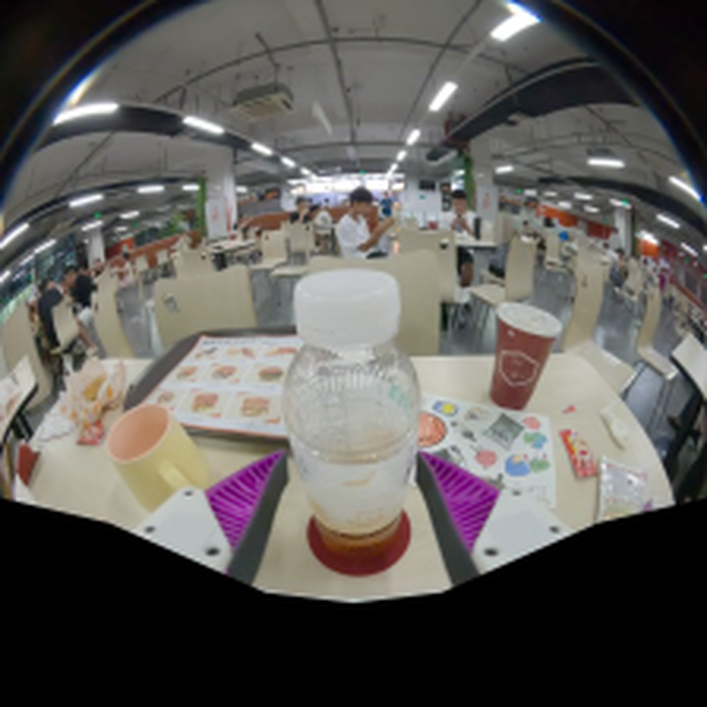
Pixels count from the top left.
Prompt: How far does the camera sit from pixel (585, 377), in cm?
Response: Maybe 35.9 centimetres.

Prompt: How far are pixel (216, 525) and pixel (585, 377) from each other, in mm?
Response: About 545 millimetres.

